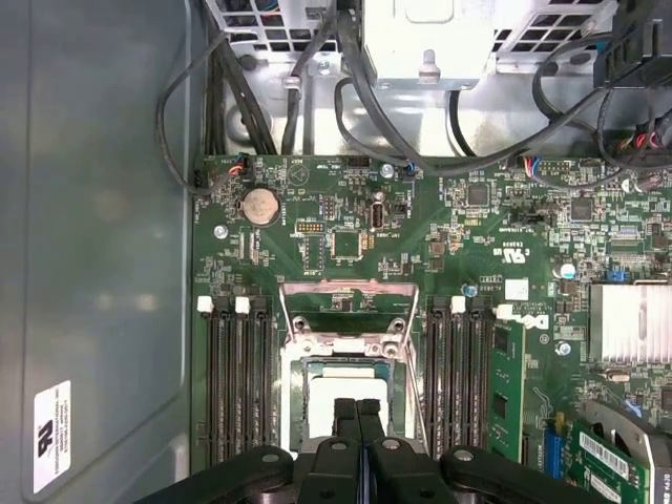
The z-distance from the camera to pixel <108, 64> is 15.4 centimeters.
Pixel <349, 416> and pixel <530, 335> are 14.3 centimeters apart.
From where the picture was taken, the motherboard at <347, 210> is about 23.7 centimeters away.
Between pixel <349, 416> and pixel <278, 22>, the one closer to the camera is pixel <349, 416>.
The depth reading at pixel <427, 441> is 23.2 centimeters.
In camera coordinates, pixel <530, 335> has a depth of 23.3 centimeters.
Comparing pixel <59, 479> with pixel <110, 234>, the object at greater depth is pixel <110, 234>.
